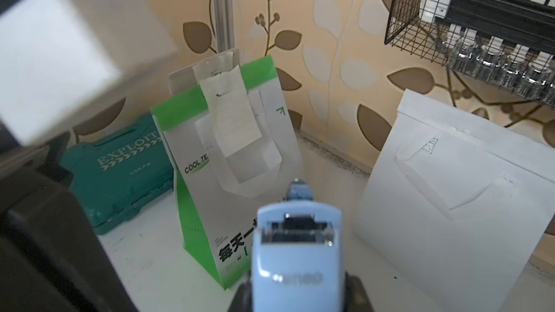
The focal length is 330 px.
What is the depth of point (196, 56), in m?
0.826
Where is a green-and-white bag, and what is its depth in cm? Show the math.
Position in the image: (223, 185)
Endpoints: (175, 189), (300, 159)
Size in the image = sqrt((300 - 175)**2 + (189 - 159)**2) = 129 px
Real size ~ 20.3 cm
Distance from the camera = focal length * real size / size in the image = 330 * 20.3 / 129 = 51.9 cm
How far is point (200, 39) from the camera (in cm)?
82.0
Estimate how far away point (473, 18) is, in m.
0.359
